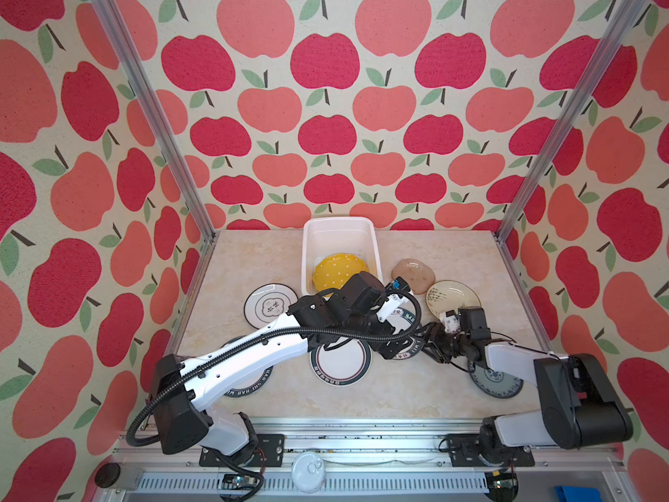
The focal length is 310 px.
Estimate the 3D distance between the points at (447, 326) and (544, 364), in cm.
39.0
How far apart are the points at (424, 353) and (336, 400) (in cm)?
28.9
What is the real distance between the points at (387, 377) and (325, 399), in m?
0.186
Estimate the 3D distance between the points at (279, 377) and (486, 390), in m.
0.576
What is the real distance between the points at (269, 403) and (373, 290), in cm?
51.4
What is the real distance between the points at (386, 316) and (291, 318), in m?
0.208
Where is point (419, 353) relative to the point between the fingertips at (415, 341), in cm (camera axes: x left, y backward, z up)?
-0.9, 1.4, -3.2
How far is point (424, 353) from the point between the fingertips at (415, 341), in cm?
4.2
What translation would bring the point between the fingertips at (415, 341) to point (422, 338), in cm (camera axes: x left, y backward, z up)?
0.0, 8.0, 2.9
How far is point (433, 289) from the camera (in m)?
1.038
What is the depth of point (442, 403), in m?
0.831
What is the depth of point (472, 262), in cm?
114.4
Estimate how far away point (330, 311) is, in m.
0.522
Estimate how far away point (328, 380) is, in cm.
85.2
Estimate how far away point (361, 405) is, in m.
0.826
